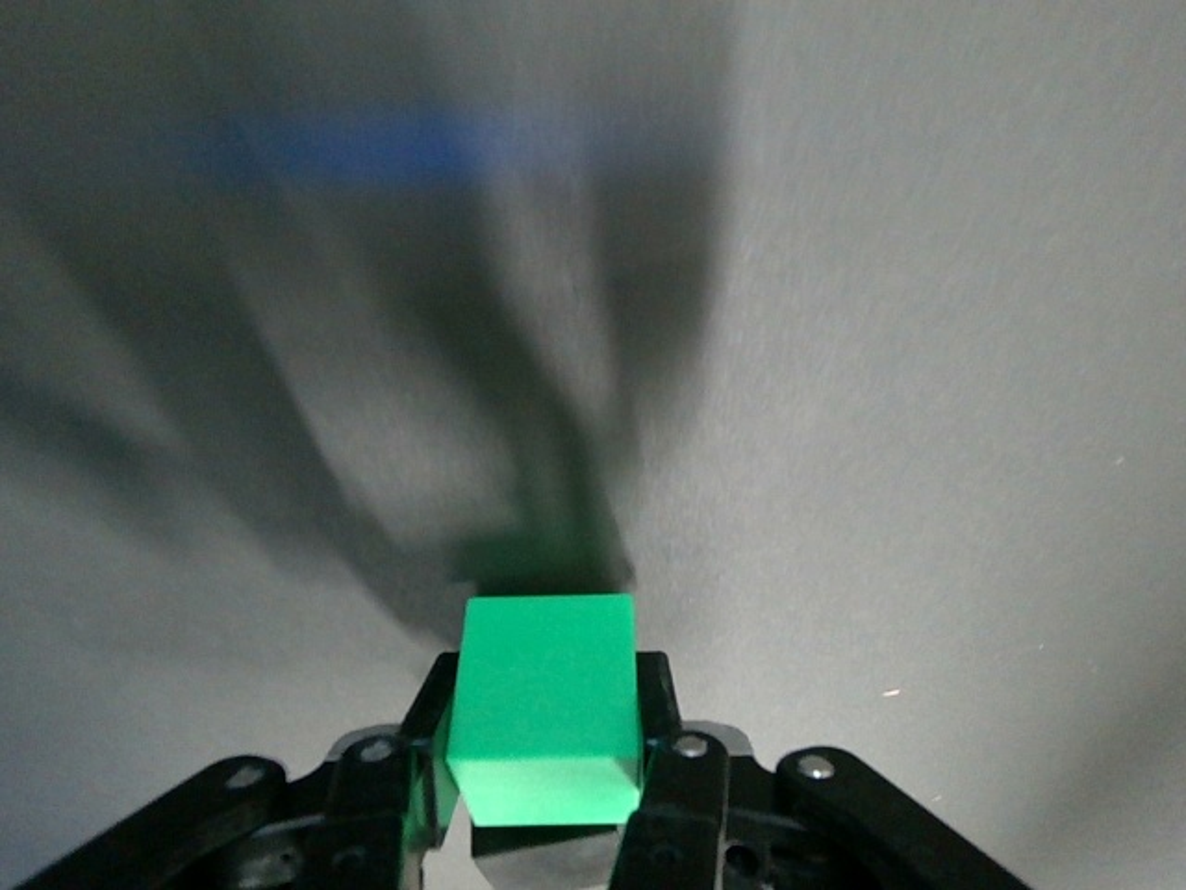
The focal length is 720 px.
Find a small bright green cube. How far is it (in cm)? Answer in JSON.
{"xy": [545, 733], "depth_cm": 12.6}
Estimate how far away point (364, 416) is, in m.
0.121
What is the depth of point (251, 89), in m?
0.086
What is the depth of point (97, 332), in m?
0.105
